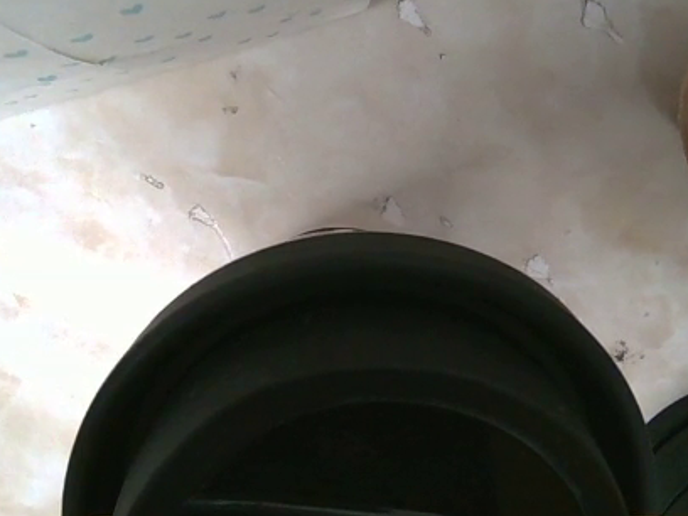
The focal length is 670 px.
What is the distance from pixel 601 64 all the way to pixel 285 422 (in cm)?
15.6

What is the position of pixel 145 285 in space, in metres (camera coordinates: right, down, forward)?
(-0.058, 0.008, 0.197)

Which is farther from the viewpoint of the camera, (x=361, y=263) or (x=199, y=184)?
(x=199, y=184)

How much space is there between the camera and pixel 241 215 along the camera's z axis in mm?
194

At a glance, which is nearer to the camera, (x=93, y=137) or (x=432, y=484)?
(x=432, y=484)

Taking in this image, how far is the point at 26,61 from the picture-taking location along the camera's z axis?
11.3 cm

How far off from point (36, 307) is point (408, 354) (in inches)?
6.06

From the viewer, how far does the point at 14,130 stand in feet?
0.614

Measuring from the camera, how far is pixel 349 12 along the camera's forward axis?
173 millimetres

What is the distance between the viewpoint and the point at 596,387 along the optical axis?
0.312 feet

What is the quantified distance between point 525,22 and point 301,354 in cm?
14.3

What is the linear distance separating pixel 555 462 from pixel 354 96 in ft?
0.433

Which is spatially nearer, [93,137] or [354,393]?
[354,393]

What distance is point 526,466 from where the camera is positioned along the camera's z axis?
82mm

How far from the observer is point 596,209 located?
0.198 metres

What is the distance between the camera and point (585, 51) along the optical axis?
0.618 ft

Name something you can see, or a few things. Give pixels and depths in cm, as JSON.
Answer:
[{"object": "takeout coffee", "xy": [358, 449], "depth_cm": 8.2}]

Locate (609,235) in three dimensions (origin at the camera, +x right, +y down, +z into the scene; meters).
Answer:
(0.081, -0.007, 0.199)
